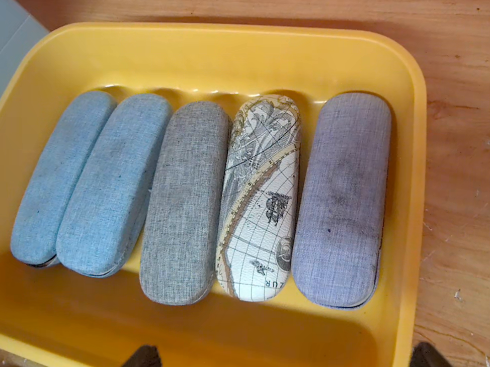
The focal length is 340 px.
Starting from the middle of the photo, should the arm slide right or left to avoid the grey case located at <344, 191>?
left
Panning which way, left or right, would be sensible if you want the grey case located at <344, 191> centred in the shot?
right
